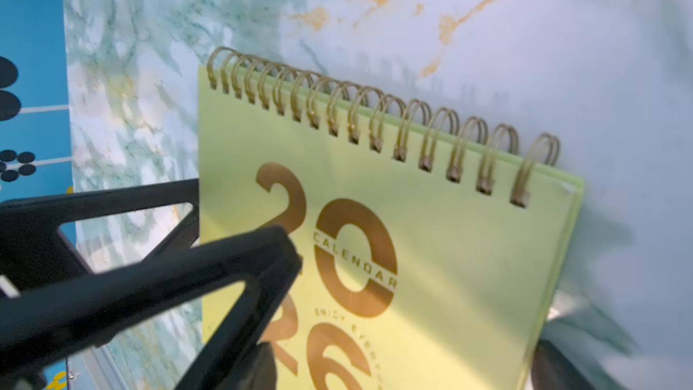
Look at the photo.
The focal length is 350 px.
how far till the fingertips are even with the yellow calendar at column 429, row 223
In the gripper's forward direction, the gap from the tips to the yellow calendar at column 429, row 223 measures 0.022m.
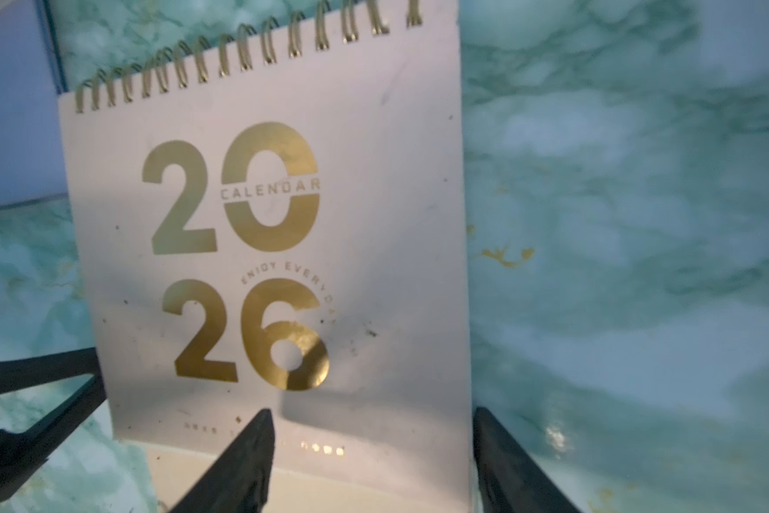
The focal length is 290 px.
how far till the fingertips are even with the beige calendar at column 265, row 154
In the gripper's forward direction, the gap from the tips to the beige calendar at column 265, row 154 measures 0.035m.
